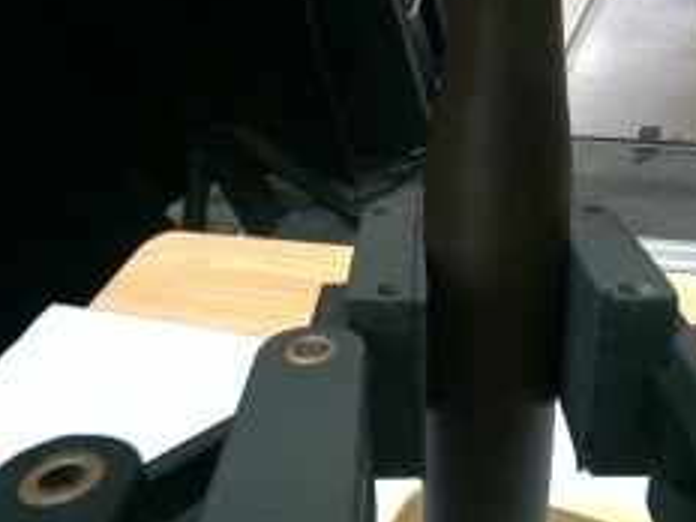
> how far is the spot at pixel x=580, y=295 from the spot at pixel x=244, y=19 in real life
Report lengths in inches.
About 49.1 in apart.
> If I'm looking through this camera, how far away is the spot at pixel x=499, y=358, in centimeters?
Roughly 9.0 cm.
